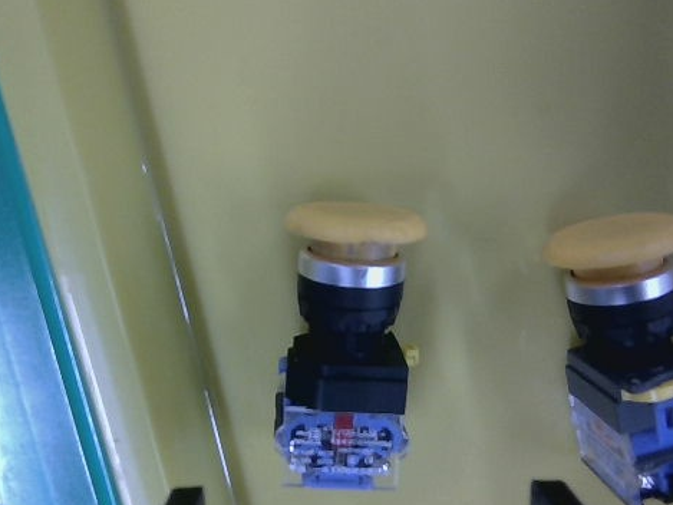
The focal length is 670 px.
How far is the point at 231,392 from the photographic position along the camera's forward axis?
0.204m

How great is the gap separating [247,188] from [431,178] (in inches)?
2.13

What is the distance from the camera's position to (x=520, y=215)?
203 mm

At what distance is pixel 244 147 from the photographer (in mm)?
193

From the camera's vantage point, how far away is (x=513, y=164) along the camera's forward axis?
7.89 inches

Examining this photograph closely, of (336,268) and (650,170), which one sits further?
(650,170)

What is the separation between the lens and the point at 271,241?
19.8 cm

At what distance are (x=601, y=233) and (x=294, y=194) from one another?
3.40 inches

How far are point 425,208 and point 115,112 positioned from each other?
9.2 centimetres

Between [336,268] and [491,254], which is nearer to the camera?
[336,268]

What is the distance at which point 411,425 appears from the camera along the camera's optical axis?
212 mm

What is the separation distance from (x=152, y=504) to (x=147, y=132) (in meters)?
0.103

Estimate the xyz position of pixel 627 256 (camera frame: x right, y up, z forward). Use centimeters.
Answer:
(7.3, -0.1, 17.0)

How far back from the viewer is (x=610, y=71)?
19.9 centimetres

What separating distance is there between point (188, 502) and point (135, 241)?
0.230 ft

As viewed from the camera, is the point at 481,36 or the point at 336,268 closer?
the point at 336,268

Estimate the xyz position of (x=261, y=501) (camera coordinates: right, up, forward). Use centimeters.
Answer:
(-2.4, -8.0, 21.1)

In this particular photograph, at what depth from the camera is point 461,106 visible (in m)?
0.196

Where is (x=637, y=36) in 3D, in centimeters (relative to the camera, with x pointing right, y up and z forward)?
(8.7, 6.3, 19.8)

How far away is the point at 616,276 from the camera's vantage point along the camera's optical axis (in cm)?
17.9

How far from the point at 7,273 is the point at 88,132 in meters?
0.057
